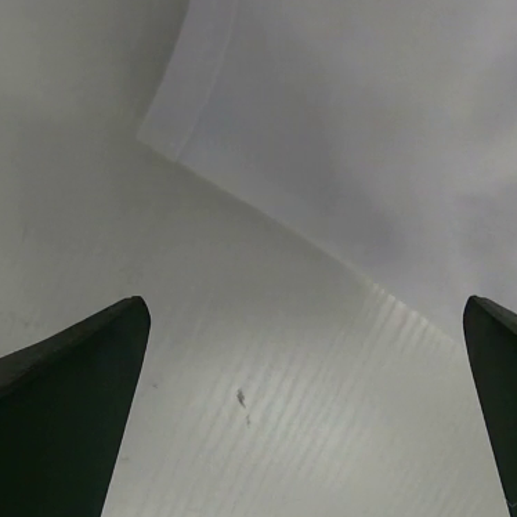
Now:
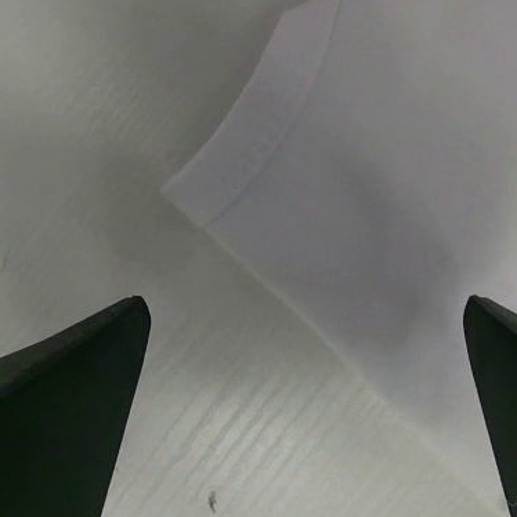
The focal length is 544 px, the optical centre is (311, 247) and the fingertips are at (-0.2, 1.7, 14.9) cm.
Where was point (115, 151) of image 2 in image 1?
[89, 112]
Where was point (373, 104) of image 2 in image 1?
[291, 25]
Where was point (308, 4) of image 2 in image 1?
out of view
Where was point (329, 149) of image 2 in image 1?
[262, 71]
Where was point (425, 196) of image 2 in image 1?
[355, 98]
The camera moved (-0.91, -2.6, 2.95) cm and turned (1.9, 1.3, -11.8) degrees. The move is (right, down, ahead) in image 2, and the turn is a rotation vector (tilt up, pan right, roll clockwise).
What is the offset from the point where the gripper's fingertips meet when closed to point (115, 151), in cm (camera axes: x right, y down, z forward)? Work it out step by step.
Same point in image 1: (89, 112)
Lens distortion: small
Without the rotation = (89, 112) rotated by (-1.9, -1.3, 11.8) degrees = (107, 86)
Shift in y = 86 - 151 = -65 px
Pixels from centre = 86 - 247 = -161 px
Depth = (focal length × move down - pixels from centre × move ahead) / shift = (544 × (-2.6) - (-161) × 2.95) / (-65) = (-1414.4 - (-474.95)) / (-65) = -939.45 / (-65) = 14.5 cm
Right of the camera = (x - centre x) × depth / focal length = (115 - 311) × 14.5 / 544 = -5.2 cm
Down from the camera = (y - centre y) × depth / focal length = (151 - 247) × 14.5 / 544 = -2.6 cm
Offset = (right, down, depth) - fingertips = (-5.2, -2.6, 14.5) - (-0.2, 1.7, 14.9) = (-5.0, -4.3, -0.4) cm
Between the fingers? no
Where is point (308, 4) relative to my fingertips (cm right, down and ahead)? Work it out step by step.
Same point in image 1: out of view, so can't triangulate
Depth ≈ 14.7 cm
Right of the camera = (x - centre x) × depth / focal length = (308 - 311) × 14.7 / 544 = -0.1 cm
Down from the camera = (y - centre y) × depth / focal length = (4 - 247) × 14.7 / 544 = -6.6 cm
Offset = (right, down, depth) - fingertips = (-0.1, -6.6, 14.7) - (-0.2, 1.7, 14.9) = (0.1, -8.3, -0.2) cm
Between the fingers? no
